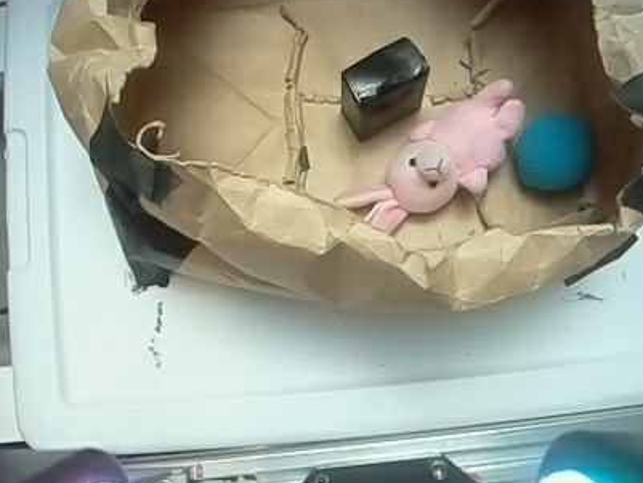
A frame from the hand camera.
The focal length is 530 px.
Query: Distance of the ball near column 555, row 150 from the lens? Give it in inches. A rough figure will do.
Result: The camera is separated from the ball near column 555, row 150 by 10 inches.
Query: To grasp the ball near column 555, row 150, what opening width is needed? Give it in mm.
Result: The estimated width of the ball near column 555, row 150 is 39 millimeters.
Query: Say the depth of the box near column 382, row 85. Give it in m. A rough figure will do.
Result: The box near column 382, row 85 appears at a camera distance of 0.26 meters.
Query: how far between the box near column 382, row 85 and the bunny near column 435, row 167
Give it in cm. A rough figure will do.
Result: The Euclidean distance from the box near column 382, row 85 to the bunny near column 435, row 167 measures 5 centimeters.
